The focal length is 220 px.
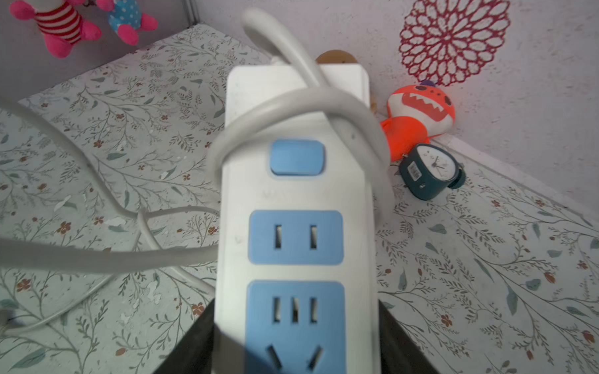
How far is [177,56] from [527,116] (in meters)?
0.821

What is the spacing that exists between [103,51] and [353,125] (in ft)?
2.561

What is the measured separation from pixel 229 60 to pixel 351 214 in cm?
68.0

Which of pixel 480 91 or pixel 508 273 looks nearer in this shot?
pixel 508 273

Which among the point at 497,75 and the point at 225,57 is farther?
the point at 225,57

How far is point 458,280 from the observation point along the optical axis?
35.1 cm

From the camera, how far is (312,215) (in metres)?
0.076

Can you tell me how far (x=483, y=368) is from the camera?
0.963 ft

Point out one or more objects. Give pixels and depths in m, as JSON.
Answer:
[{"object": "blue button", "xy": [297, 158], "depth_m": 0.078}]

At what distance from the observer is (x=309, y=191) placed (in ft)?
0.254

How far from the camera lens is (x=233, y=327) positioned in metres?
0.070

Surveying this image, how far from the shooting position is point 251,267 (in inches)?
2.91

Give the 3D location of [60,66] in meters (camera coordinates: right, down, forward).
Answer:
(-0.573, -0.269, 0.519)

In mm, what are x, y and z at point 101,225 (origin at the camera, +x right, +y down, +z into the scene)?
(-313, 57, 344)

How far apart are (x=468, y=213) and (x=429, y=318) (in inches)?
8.16

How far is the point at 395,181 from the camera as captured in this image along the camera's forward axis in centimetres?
44.4

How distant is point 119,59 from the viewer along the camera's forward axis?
578 mm
